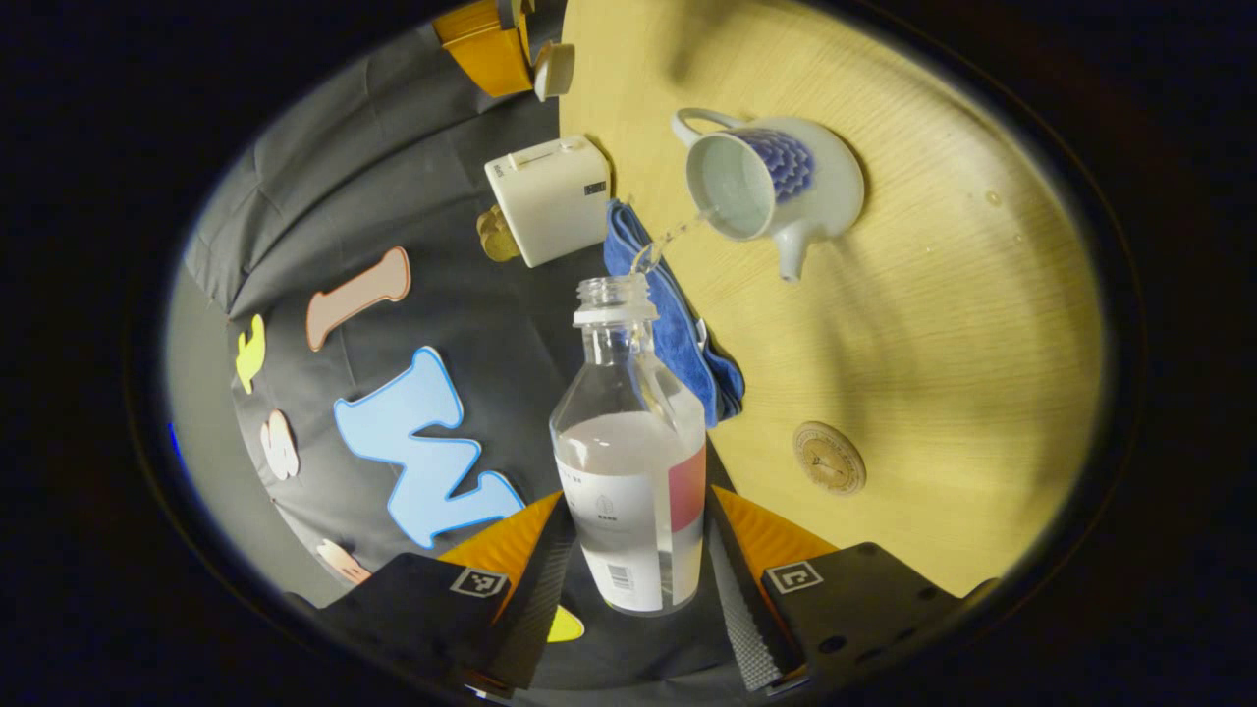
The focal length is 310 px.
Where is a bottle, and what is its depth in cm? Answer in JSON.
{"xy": [626, 420], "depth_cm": 9.3}
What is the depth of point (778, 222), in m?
0.085
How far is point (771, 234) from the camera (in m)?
0.093
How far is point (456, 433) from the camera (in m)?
0.442
